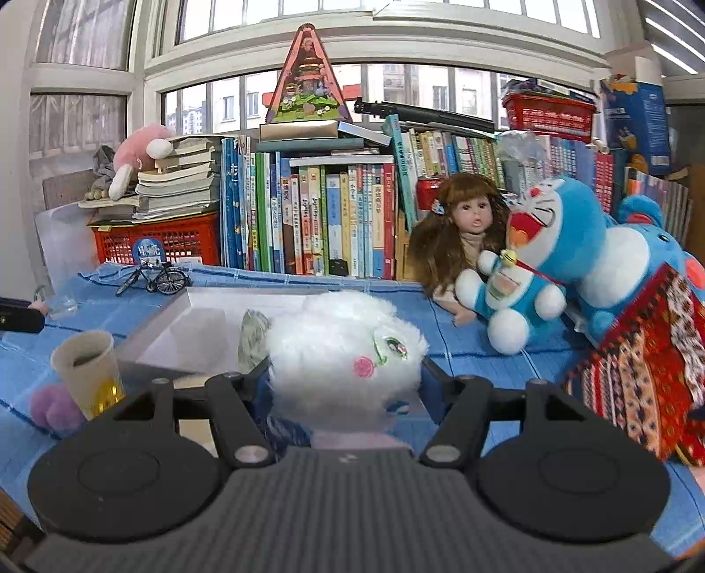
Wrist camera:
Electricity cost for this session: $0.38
Where along the depth axis is the blue cat plush at pixel (541, 265), counting from the camera? Use inches. A rough figure will do. Say it as you would aloud. -> Fourteen inches
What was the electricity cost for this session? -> The electricity cost for this session was $0.38.
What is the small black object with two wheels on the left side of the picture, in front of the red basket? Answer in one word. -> Bicycle
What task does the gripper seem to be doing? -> It seems to be picking up or moving a fluffy white toy.
How far is the fluffy white plush at pixel (341, 344) from me, looking through this camera? Use inches. A rough figure will do. Say it as you would aloud. -> Five inches
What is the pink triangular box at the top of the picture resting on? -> It is resting on top of a stack of books.
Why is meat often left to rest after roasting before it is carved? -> Resting helps the meat keep more of its juices when it is cut.
